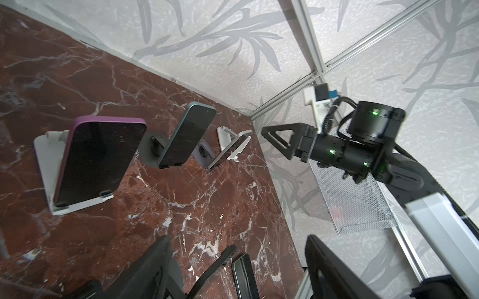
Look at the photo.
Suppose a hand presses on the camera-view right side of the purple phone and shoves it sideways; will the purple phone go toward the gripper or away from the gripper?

away from the gripper

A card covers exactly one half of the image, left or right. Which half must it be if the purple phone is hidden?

left

